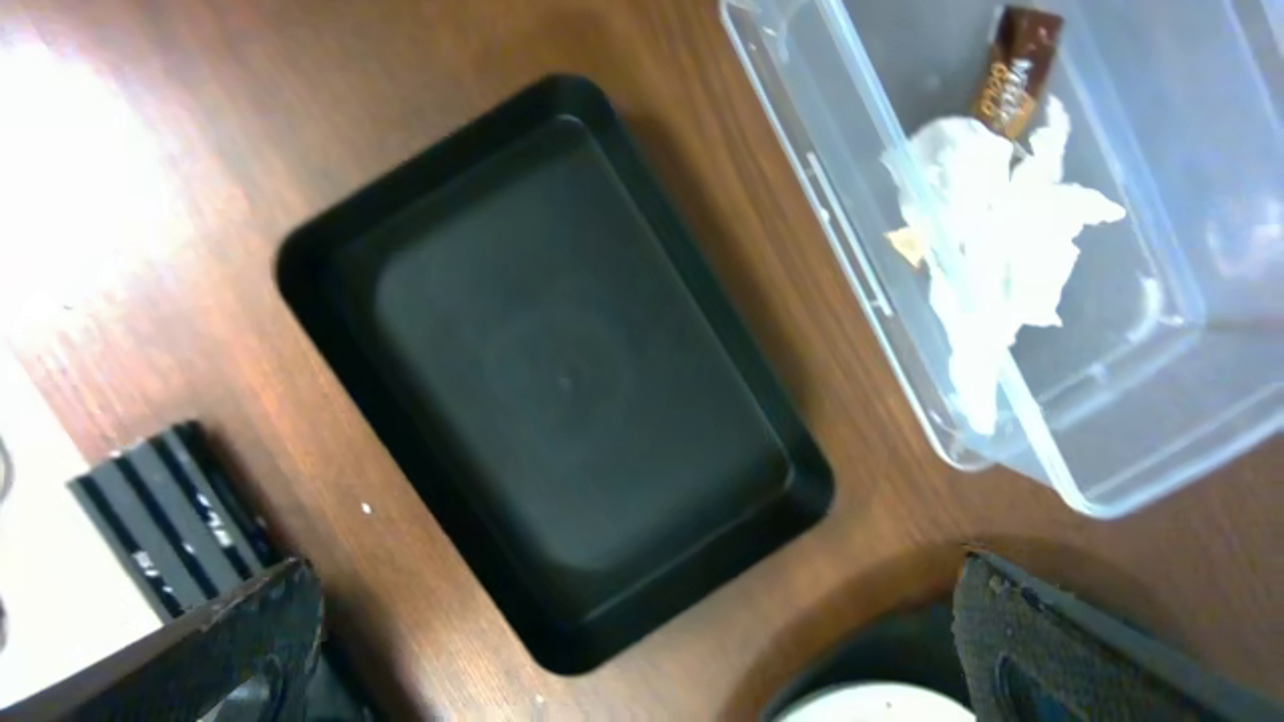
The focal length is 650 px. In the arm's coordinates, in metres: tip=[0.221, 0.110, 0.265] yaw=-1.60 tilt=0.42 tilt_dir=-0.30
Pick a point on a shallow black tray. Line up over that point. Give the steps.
Shallow black tray: pixel (506, 299)
Where the gripper would land: (584, 397)
Gap right in the image ≈ -0.044 m
Gap up in the image ≈ 0.054 m
Image right, in the arm's axes = (cos(yaw), sin(yaw)) = (cos(-1.60), sin(-1.60)) = (-0.029, -1.000)
Image up, in the arm's axes = (-sin(yaw), cos(yaw)) = (1.000, -0.029)
Move = gap right × image right + gap up × image up = -0.044 × (-0.029, -1.000) + 0.054 × (1.000, -0.029) = (0.055, 0.042) m
New position = tip + move = (0.221, 0.110) + (0.055, 0.042) = (0.276, 0.152) m
Distance to move = √(0.055² + 0.042²) = 0.069 m
Already lined up (within 0.02 m)? 0.069 ≥ 0.02, so no
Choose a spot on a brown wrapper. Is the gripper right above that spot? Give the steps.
Brown wrapper: pixel (1028, 33)
Where the gripper would land: (584, 397)
Gap right in the image ≈ 0.243 m
Gap up in the image ≈ 0.204 m
Image right, in the arm's axes = (cos(yaw), sin(yaw)) = (cos(-1.60), sin(-1.60)) = (-0.029, -1.000)
Image up, in the arm's axes = (-sin(yaw), cos(yaw)) = (1.000, -0.029)
Move = gap right × image right + gap up × image up = 0.243 × (-0.029, -1.000) + 0.204 × (1.000, -0.029) = (0.197, -0.249) m
New position = tip + move = (0.221, 0.110) + (0.197, -0.249) = (0.418, -0.139) m
Distance to move = √(0.197² + (-0.249)²) = 0.318 m
Lined up (within 0.02 m)? 0.318 ≥ 0.02, so no
